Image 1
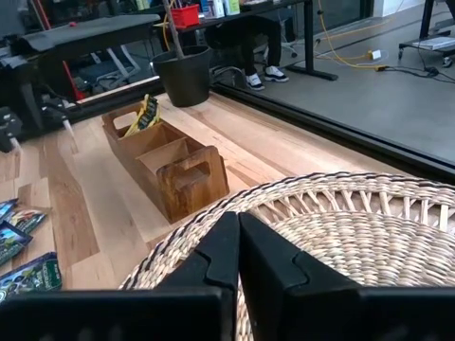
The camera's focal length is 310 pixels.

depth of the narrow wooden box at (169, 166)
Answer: 305 mm
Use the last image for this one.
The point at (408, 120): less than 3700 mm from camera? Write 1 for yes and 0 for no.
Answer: 1
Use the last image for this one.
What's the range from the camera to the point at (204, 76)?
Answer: 625 mm
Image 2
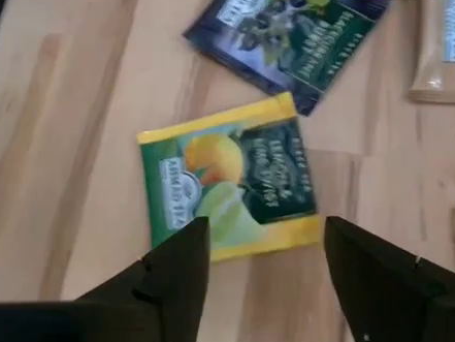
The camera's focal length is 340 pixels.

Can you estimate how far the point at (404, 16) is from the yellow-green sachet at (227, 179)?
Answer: 109 mm
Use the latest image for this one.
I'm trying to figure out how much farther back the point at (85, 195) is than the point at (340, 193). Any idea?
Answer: 32 mm
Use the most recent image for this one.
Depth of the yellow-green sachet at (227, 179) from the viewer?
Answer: 152 mm
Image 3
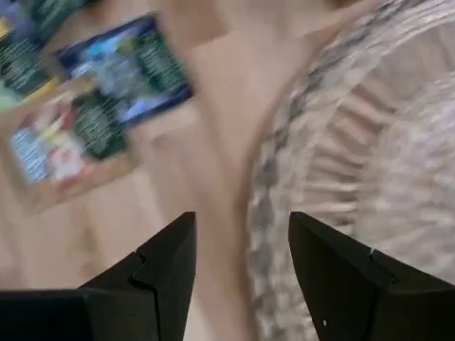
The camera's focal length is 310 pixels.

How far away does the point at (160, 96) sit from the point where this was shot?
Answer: 199 mm
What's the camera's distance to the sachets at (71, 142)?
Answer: 188 mm
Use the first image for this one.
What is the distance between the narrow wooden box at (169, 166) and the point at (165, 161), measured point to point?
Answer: 85 mm
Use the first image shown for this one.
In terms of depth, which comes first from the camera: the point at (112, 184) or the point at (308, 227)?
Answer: the point at (308, 227)
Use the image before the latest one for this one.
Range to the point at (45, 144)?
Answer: 184 mm
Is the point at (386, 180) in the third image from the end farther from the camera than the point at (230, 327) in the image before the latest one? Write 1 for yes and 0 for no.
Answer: 1
